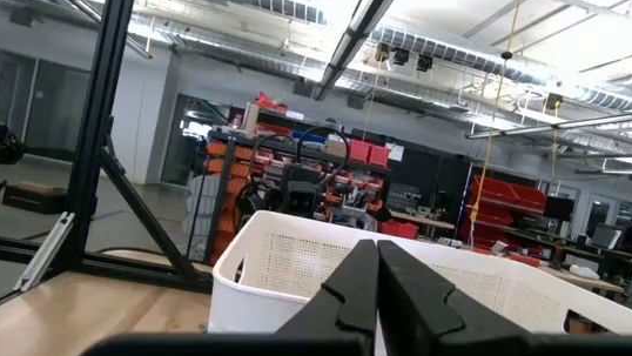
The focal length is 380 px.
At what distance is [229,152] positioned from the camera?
2.616 m

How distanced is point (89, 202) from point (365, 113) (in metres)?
4.612

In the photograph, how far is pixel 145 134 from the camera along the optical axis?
5150mm

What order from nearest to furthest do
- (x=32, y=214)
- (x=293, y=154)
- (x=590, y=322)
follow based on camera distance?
1. (x=590, y=322)
2. (x=293, y=154)
3. (x=32, y=214)

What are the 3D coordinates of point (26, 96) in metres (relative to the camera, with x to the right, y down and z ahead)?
(-3.704, -1.036, 5.079)

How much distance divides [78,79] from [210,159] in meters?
3.570

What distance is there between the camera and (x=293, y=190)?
0.634 meters

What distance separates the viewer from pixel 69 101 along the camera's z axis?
16.744 feet

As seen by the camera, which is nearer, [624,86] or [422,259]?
[422,259]

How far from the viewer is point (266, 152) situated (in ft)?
8.516

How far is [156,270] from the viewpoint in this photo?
0.761 meters

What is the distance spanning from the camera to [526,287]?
45.0 cm

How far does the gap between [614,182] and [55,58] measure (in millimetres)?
7541

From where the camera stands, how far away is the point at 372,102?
16.704 feet

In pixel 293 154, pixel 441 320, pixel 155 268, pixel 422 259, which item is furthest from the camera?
pixel 293 154

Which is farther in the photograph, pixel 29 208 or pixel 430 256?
pixel 29 208

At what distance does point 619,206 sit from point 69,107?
7299mm

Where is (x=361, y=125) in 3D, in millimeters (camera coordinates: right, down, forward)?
(617, -708, 5119)

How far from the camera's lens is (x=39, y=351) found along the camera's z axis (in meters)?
0.461

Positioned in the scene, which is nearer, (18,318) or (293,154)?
(18,318)

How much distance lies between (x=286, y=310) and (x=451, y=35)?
429.0cm

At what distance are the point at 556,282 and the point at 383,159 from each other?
2.079 meters

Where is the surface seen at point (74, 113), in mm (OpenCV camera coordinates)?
(-3120, -834, 5098)
